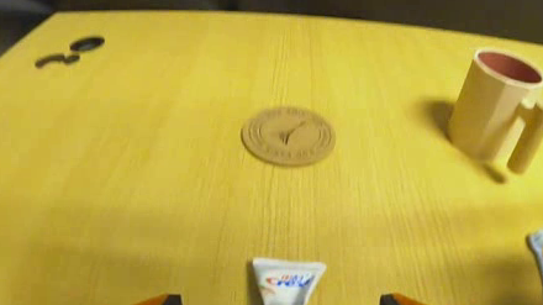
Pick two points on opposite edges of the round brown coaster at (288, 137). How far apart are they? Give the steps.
True size ~ 8.8 cm
Edge pixels: (242, 137), (333, 137)
Apparent size = 333 - 242 = 91 px
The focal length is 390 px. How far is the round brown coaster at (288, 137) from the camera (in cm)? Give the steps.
Distance = focal length * true size / apparent size = 390 * 8.8 / 91 = 37.7 cm
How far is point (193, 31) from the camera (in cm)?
54.9
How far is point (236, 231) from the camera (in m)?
0.288
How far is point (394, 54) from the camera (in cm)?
53.2
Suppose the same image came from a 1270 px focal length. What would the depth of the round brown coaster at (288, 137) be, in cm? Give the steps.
Distance = focal length * true size / apparent size = 1270 * 8.8 / 91 = 122.8 cm
